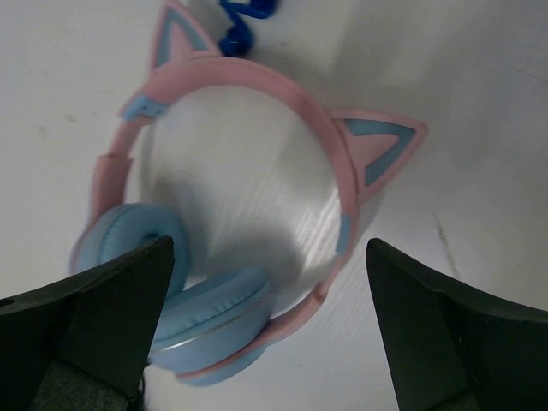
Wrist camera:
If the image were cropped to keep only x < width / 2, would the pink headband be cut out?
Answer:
yes
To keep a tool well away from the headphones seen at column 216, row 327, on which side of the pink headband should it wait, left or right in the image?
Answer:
right
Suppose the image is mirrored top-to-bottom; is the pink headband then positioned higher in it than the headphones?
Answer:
no
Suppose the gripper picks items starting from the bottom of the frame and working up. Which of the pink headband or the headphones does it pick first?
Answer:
the headphones
